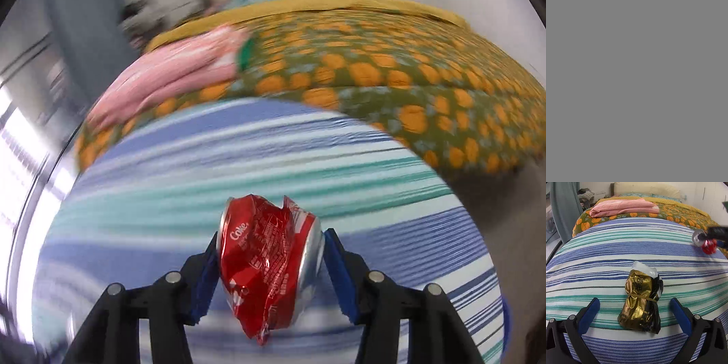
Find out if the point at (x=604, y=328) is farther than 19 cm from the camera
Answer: No
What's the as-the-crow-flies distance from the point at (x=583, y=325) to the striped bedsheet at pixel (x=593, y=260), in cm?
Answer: 13.2 cm
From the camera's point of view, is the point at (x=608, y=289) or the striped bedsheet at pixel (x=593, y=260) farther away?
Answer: The striped bedsheet at pixel (x=593, y=260)
